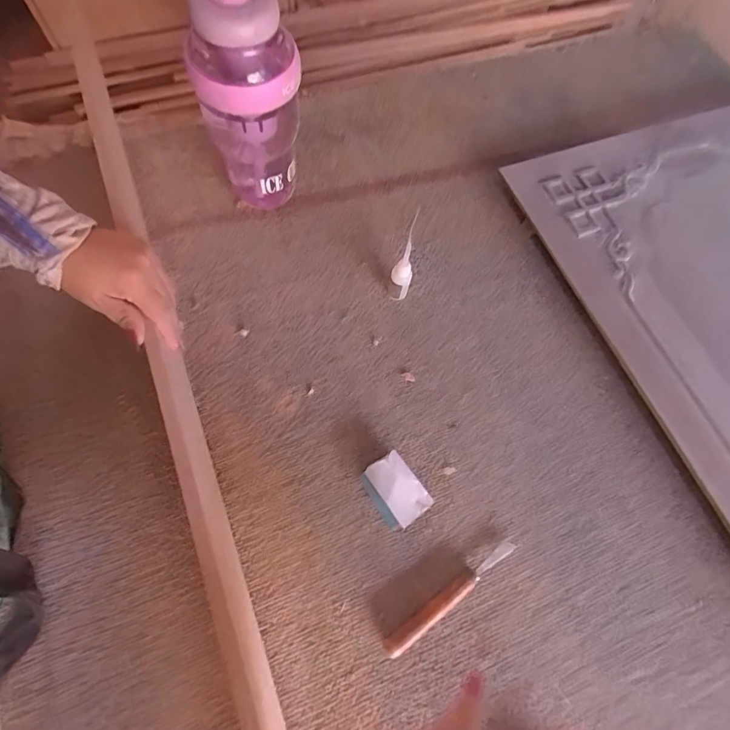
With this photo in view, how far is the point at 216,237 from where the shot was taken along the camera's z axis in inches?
21.11

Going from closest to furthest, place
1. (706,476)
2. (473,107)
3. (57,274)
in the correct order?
(57,274), (706,476), (473,107)

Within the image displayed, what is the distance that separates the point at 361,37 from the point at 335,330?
1.516 metres

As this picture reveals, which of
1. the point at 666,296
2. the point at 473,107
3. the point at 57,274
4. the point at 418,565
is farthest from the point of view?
the point at 473,107

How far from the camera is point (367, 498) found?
17.62 inches

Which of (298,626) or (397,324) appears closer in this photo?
(298,626)

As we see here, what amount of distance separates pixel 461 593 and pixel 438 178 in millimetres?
489

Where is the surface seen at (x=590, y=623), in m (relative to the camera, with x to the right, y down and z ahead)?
(0.216, 0.248, 0.418)

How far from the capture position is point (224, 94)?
38.7 cm

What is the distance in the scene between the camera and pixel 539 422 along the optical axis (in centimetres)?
49.2

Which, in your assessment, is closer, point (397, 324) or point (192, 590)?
point (192, 590)

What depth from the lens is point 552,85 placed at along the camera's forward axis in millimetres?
643

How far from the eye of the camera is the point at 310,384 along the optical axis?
0.486 meters

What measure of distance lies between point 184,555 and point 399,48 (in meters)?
1.602

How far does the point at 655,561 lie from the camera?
1.445 ft

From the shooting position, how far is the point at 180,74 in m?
1.238

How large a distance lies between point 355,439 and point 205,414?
0.534 feet

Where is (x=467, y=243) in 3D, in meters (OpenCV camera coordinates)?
(0.136, -0.161, 0.576)

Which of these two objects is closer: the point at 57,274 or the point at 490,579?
the point at 57,274

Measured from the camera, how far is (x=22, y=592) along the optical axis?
0.330 metres

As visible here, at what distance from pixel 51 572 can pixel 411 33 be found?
5.160 ft

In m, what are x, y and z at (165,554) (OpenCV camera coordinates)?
(-0.189, 0.179, 0.412)

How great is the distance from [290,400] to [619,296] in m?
0.411
